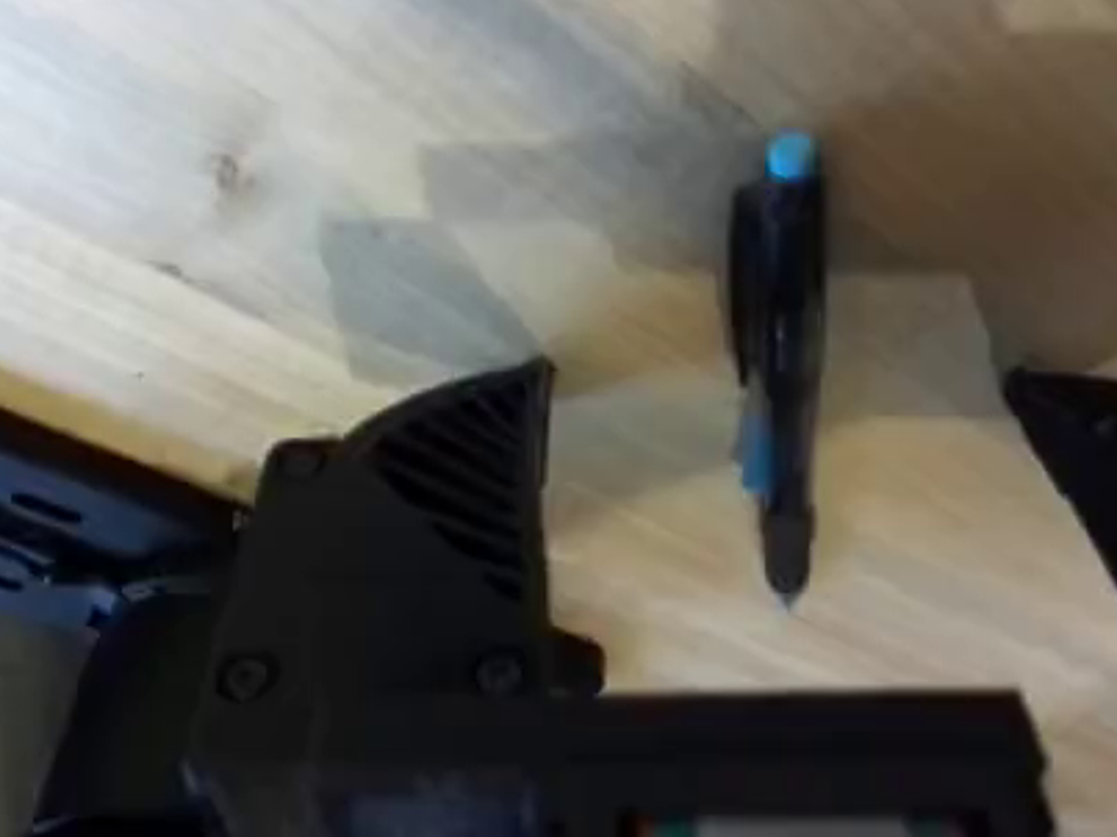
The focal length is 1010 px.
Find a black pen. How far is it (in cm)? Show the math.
Pixel: (780, 367)
Endpoints: (735, 367), (821, 367)
Apparent span = 821 - 735 = 86 px
Physical span ≈ 1.6 cm
Distance = focal length * physical span / apparent span = 1010 * 1.6 / 86 = 18.8 cm
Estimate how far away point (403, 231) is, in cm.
17.6
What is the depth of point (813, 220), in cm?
16.0
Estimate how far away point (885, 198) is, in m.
0.17
